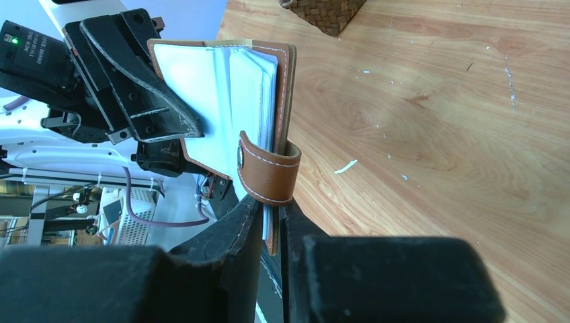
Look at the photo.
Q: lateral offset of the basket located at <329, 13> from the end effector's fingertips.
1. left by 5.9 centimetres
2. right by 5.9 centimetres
2
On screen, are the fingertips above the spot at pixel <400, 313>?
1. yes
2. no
1
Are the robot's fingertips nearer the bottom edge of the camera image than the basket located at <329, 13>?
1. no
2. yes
2
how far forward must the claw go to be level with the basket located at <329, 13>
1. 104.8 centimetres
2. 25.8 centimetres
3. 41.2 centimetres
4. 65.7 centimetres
2
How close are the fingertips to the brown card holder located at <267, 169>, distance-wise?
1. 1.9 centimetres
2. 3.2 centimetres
2
